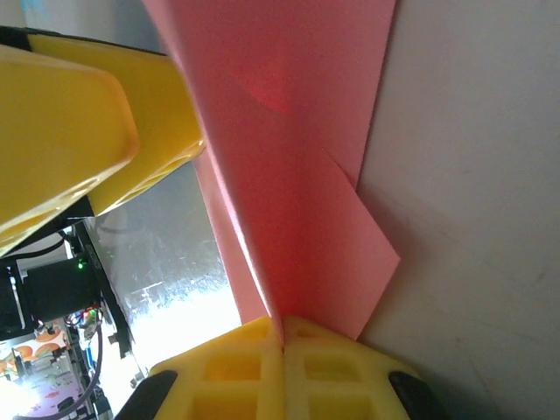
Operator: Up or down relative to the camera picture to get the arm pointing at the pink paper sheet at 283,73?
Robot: Up.
